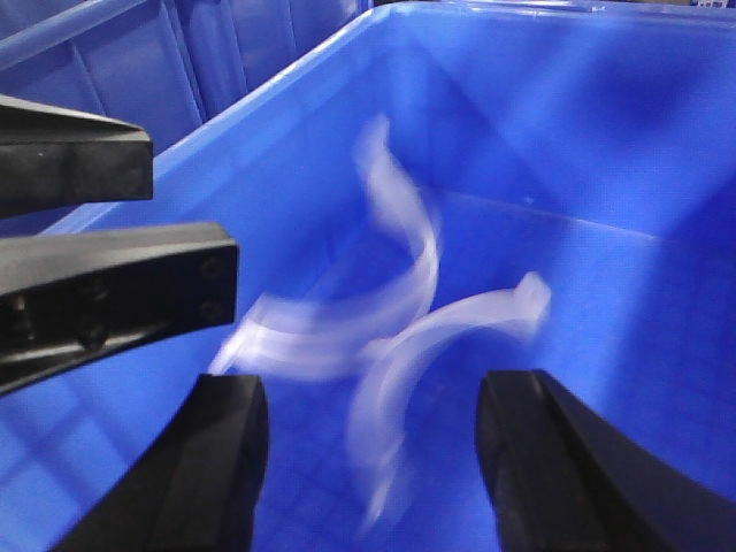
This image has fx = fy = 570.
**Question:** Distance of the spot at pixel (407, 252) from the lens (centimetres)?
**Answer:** 43.7 cm

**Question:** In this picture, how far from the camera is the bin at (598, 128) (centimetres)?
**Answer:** 38.8 cm

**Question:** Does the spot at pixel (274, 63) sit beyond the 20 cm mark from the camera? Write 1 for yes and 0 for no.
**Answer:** 1

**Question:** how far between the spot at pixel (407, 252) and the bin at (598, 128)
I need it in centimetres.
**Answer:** 15.8 cm

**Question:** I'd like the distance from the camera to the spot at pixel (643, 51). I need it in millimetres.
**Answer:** 348 mm

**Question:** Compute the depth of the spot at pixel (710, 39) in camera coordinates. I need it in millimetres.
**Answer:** 325 mm

